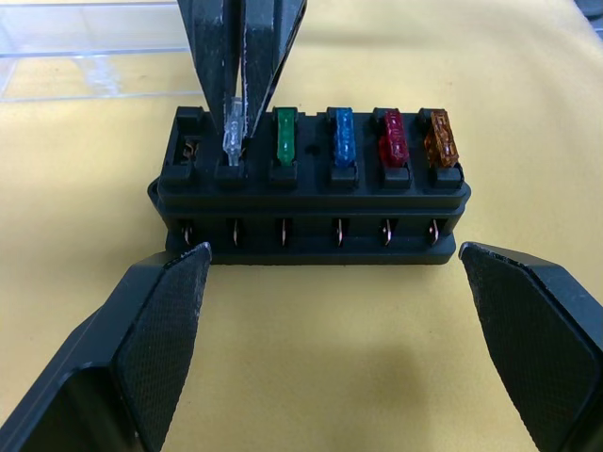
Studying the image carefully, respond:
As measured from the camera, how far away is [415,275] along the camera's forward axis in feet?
0.402

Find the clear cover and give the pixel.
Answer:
[95,56]

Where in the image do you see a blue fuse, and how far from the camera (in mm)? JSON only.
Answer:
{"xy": [341, 137], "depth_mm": 109}

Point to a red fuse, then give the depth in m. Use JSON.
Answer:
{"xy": [393, 138], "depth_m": 0.109}

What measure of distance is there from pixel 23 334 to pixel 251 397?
0.236ft

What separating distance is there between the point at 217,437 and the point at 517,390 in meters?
0.073

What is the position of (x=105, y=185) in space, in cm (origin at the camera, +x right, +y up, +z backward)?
(-7.4, 1.4, -14.0)

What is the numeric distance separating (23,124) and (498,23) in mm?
244

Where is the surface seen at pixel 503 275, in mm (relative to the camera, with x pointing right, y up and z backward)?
(44, -12, -81)

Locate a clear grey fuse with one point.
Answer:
(231, 130)

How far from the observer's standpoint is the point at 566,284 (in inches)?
2.72

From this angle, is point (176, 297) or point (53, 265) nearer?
point (176, 297)

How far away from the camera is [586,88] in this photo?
175 millimetres

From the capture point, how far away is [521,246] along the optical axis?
0.128m

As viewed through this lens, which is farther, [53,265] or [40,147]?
[40,147]

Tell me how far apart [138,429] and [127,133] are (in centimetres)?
12.6

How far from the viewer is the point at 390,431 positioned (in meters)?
0.097

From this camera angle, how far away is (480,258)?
0.091 metres

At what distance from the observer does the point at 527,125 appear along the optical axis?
16.0 cm

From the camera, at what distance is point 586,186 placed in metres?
0.143

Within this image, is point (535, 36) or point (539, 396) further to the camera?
point (535, 36)

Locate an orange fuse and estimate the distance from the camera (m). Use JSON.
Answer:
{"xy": [438, 137], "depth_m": 0.110}

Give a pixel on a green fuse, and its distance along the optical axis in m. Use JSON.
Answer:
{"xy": [285, 135], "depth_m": 0.109}
